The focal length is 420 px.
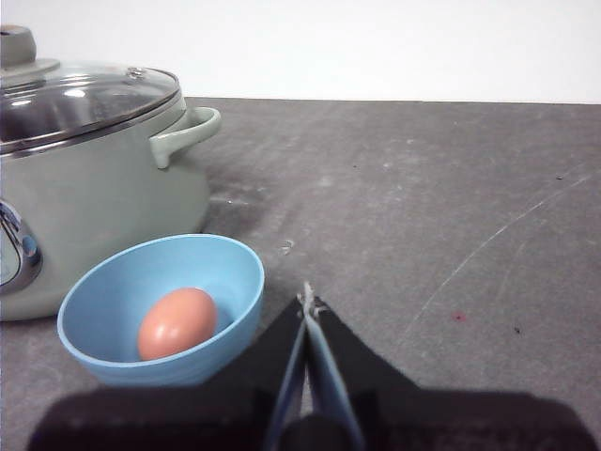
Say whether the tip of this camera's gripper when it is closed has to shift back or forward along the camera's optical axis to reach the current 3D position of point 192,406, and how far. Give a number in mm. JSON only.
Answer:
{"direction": "back", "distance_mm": 79}

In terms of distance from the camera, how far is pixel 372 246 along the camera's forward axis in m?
0.38

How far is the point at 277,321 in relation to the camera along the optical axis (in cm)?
10.9

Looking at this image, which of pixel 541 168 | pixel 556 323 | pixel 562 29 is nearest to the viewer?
pixel 556 323

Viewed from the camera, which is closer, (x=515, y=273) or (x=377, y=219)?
(x=515, y=273)

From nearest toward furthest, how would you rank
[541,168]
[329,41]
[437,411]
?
[437,411]
[541,168]
[329,41]

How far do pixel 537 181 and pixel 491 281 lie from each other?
0.19 meters

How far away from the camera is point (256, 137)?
2.096ft

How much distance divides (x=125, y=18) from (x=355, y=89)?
0.47 meters

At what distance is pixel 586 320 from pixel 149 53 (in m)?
0.86

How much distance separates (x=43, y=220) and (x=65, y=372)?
3.99 inches

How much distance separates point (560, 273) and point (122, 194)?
1.078 feet

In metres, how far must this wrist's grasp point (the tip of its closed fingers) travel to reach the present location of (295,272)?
0.22

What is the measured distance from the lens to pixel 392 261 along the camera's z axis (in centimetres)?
35.5

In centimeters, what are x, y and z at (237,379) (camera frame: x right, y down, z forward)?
(-1.4, 3.0, 8.1)

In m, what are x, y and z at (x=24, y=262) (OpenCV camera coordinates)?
(-0.179, 0.024, 0.270)

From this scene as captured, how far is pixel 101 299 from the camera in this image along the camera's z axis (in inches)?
10.95

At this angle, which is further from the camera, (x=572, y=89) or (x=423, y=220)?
(x=572, y=89)

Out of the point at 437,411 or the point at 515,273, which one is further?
the point at 515,273

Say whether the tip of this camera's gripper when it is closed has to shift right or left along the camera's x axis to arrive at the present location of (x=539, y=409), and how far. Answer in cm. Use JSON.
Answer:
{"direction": "right", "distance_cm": 3.0}

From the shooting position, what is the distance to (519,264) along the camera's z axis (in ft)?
1.11

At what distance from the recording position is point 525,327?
0.931 ft

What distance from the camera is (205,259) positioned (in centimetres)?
31.0

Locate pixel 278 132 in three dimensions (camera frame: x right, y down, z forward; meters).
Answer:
(-0.046, -0.142, 0.652)

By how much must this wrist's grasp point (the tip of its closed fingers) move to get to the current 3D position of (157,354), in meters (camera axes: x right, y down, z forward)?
(-0.088, 0.050, 0.115)

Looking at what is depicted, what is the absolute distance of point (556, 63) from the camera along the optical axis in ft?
2.11

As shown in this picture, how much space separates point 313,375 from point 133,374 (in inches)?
5.39
